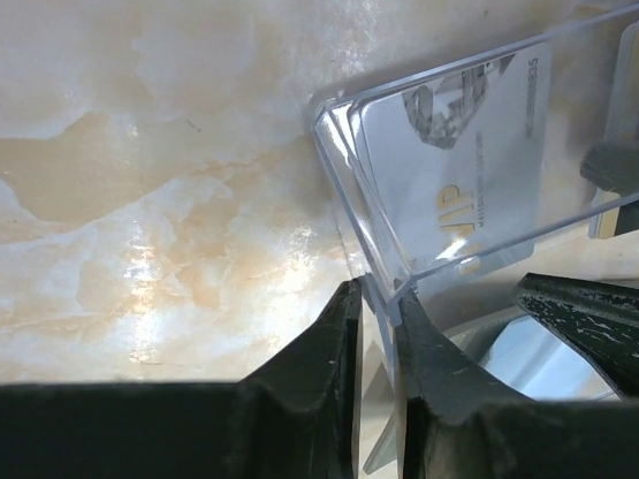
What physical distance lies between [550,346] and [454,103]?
0.493ft

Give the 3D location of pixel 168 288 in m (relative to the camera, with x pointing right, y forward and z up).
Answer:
(-0.045, 0.157, -0.015)

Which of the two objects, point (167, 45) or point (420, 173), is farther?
point (420, 173)

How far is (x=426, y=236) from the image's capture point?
0.164 m

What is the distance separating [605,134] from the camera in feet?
0.513

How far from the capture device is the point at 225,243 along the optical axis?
151mm

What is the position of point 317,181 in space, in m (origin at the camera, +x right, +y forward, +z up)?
(0.000, 0.143, 0.017)

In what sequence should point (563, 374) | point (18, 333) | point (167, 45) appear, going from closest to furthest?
1. point (167, 45)
2. point (18, 333)
3. point (563, 374)

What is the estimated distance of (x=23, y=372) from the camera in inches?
6.54

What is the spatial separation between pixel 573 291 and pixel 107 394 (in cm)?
11.9

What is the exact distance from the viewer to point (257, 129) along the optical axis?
0.417 ft

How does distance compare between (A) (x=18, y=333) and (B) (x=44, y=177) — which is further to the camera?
(A) (x=18, y=333)

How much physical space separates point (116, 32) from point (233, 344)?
114 mm

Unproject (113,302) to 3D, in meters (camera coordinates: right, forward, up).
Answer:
(-0.061, 0.155, -0.019)

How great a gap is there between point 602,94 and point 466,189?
5.1 centimetres

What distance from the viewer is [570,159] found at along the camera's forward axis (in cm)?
15.9

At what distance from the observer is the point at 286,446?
0.047 meters

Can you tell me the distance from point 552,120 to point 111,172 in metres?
0.126

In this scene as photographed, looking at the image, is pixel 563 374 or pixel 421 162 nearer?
pixel 421 162

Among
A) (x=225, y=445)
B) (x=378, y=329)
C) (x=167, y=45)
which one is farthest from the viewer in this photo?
(x=378, y=329)

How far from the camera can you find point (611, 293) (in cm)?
11.6

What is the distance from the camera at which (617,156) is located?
0.153 meters

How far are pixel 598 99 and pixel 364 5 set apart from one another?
0.278ft
